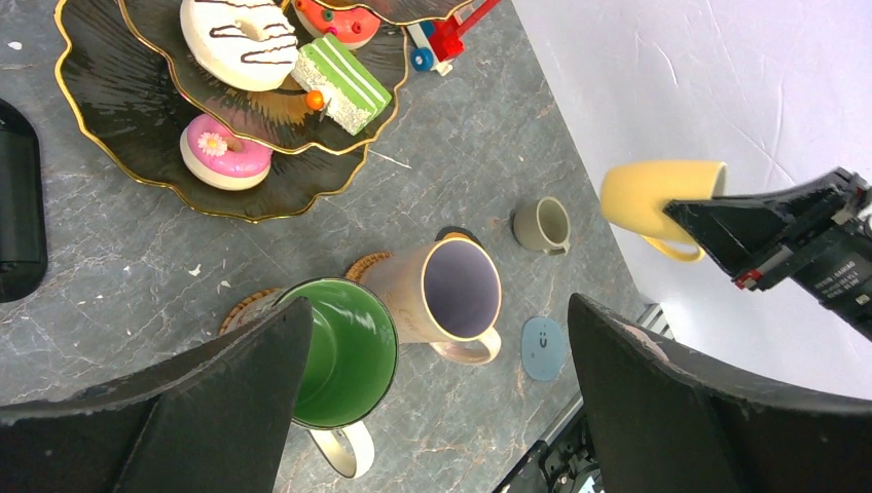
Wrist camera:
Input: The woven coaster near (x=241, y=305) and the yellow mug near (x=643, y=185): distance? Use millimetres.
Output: Roughly 385 mm.
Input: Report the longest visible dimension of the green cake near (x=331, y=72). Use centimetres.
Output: Around 6.6 cm long.
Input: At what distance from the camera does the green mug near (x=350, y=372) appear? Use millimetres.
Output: Somewhere near 340 mm.
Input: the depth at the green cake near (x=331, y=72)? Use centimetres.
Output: The green cake near (x=331, y=72) sits about 30.6 cm away.
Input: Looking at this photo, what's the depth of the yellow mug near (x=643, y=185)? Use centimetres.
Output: Estimated at 42.9 cm.
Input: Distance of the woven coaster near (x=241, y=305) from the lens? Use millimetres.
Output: Its depth is about 375 mm.
